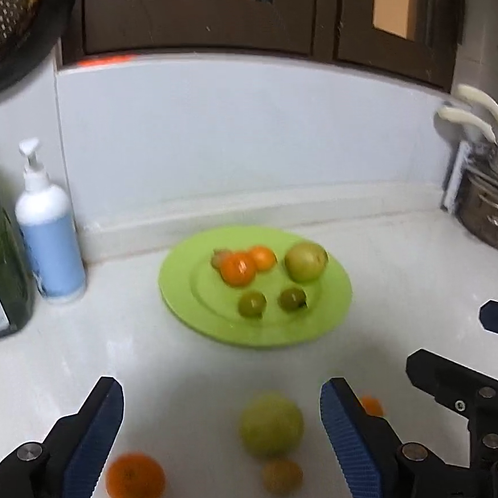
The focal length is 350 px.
Which side of the large green fruit at column 272, row 424, right or left in the camera view, faces away from the smaller white pump bottle at column 50, row 241?
right

Making a collage where they overlap and the real depth order is kept, which of the pale green round fruit at column 306, row 261 or the small yellowish fruit at column 281, row 476 goes behind?
the pale green round fruit

If the aim is to nudge the pale green round fruit at column 306, row 261 so it ends up further from the smaller white pump bottle at column 50, row 241, should the gripper contact the pale green round fruit at column 306, row 261 on its left or right side from the camera's perspective?
left

If someone denied that the pale green round fruit at column 306, row 261 is nearer the camera than the small yellowish fruit at column 281, row 476, would they be right or wrong?
right

